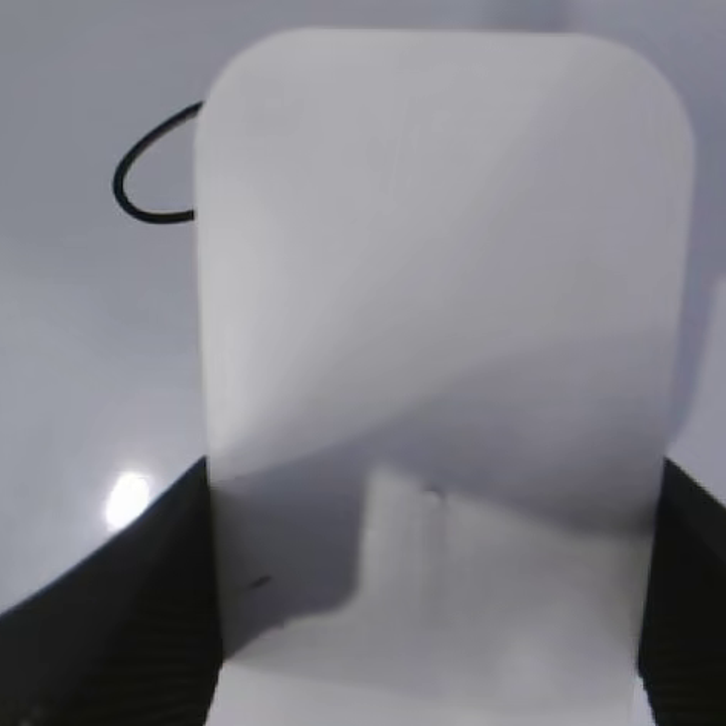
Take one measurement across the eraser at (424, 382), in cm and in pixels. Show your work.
Physical size ≈ 5.9 cm
Edge pixels: (204, 382), (671, 382)
Size in pixels = 671 − 204 = 467 px
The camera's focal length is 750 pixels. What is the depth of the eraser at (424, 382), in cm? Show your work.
Depth = focal length × physical size ÷ size in pixels = 750 × 5.9 ÷ 467 = 9.5 cm
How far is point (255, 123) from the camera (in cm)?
8.8
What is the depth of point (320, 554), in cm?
10.2
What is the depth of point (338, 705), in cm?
10.9
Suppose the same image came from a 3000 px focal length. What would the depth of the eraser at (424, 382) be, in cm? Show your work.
Depth = focal length × physical size ÷ size in pixels = 3000 × 5.9 ÷ 467 = 37.9 cm
